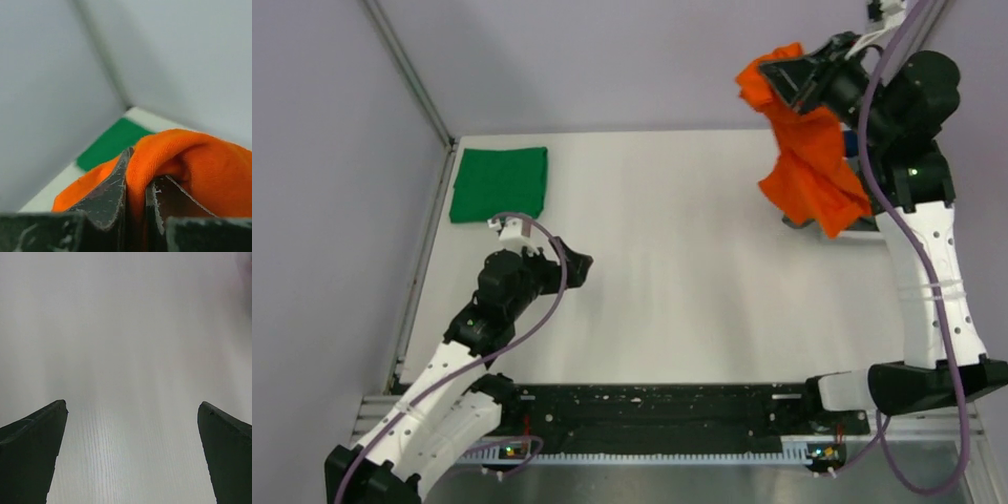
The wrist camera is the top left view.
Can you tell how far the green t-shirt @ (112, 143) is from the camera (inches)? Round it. 37 inches.
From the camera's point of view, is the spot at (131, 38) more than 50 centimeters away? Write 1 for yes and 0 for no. 1
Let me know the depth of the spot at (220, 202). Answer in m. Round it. 0.11 meters.
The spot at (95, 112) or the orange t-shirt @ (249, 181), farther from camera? The spot at (95, 112).
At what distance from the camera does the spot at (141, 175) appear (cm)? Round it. 10 centimeters.
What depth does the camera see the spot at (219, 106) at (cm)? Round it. 74 centimeters.
